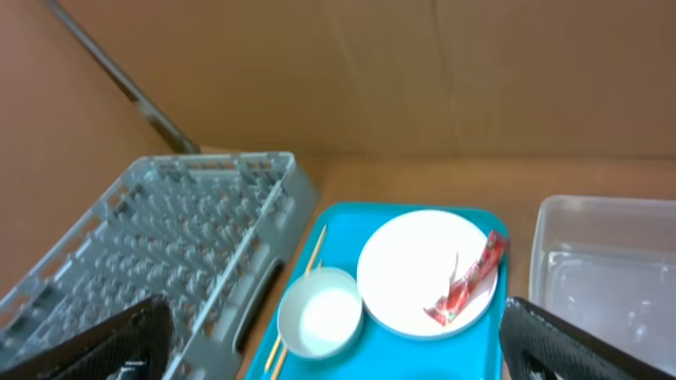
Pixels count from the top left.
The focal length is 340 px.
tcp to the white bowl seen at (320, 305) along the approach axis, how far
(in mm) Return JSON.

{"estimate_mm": 312}

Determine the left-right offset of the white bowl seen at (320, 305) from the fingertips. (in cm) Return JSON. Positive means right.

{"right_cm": -2.3}

